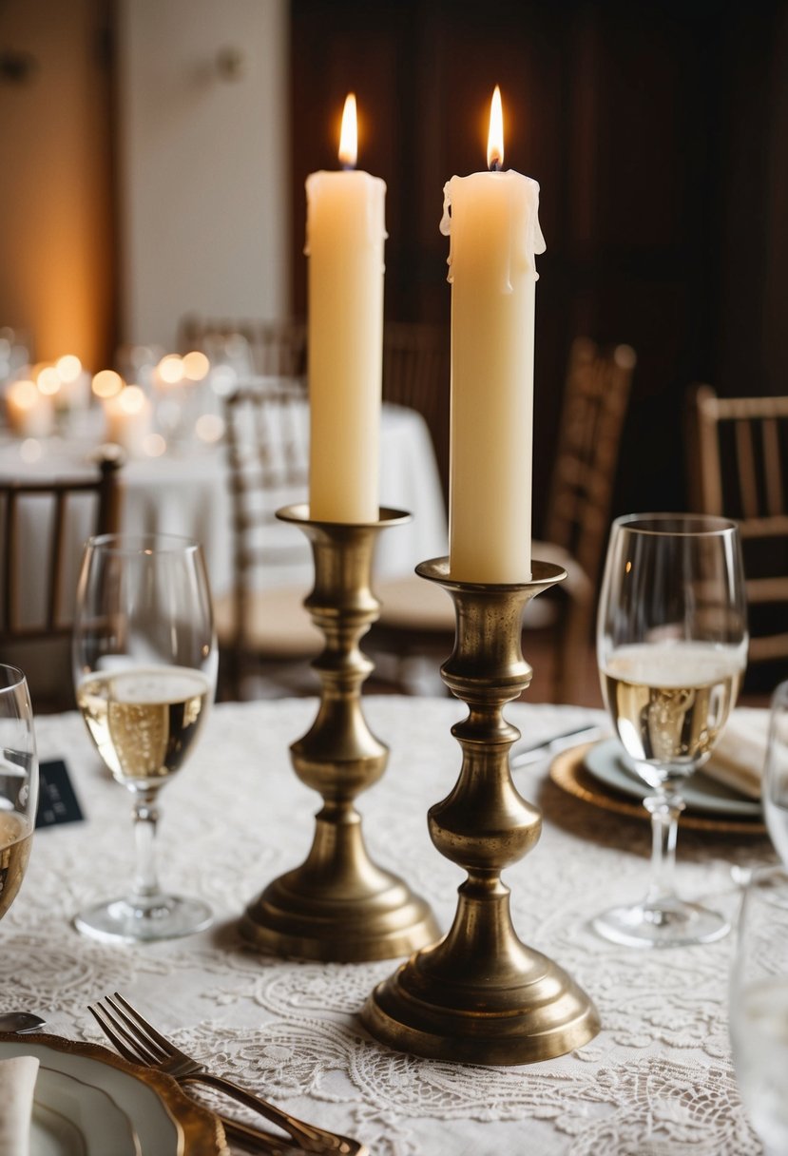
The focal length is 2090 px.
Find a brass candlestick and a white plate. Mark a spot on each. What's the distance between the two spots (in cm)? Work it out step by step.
Brass candlestick: pixel (484, 839), depth ≈ 94.6 cm
White plate: pixel (692, 787), depth ≈ 122.9 cm
Offset in the image plane ≈ 13.5 cm
Depth offset = 122.9 - 94.6 = 28.3 cm
Total distance = √(offset in the image plane² + depth offset²) = √(13.5² + 28.3²) = 31.4 cm
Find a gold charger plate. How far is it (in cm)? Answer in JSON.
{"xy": [624, 804], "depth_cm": 118.7}
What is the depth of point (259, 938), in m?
1.049
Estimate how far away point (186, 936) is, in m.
1.059
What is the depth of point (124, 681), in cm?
107.8
